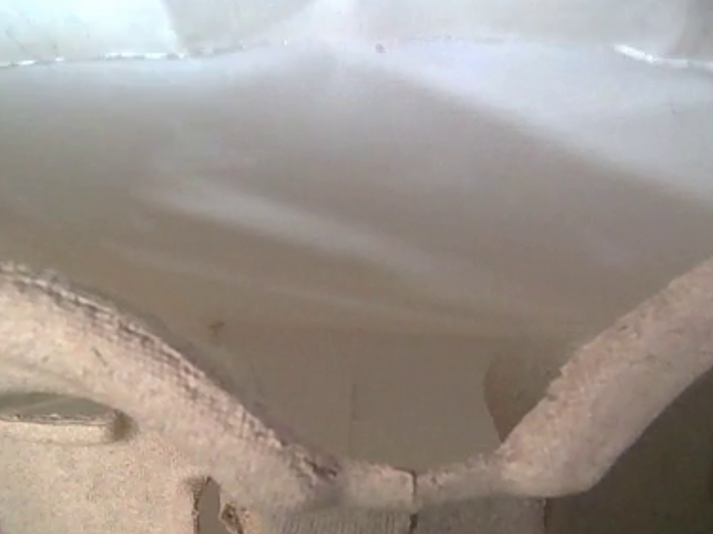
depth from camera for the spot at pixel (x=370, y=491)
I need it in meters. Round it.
Depth: 0.08 meters.
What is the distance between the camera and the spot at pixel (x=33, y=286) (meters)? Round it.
Maybe 0.07 meters.
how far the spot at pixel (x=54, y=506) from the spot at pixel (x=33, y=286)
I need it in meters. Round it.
It's about 0.06 meters.
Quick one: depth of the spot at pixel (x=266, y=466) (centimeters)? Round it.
7 centimeters, roughly.
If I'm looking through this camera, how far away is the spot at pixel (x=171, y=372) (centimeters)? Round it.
It's about 7 centimeters away.
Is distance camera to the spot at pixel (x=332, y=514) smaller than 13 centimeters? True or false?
true
